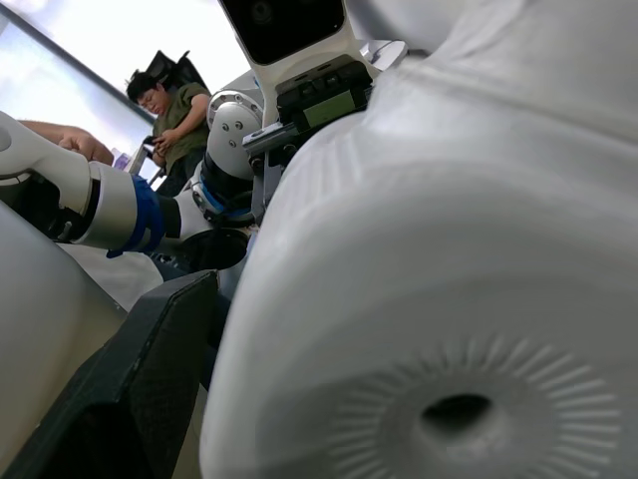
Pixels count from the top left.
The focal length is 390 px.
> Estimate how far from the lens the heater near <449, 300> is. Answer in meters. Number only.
0.047
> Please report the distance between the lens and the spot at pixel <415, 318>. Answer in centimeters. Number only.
4.8
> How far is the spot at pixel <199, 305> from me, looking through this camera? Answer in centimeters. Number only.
9.1
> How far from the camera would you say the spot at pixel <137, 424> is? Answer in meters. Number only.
0.060
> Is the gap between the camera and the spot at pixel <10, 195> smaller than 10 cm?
Nope.
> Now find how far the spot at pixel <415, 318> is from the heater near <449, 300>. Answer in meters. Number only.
0.005
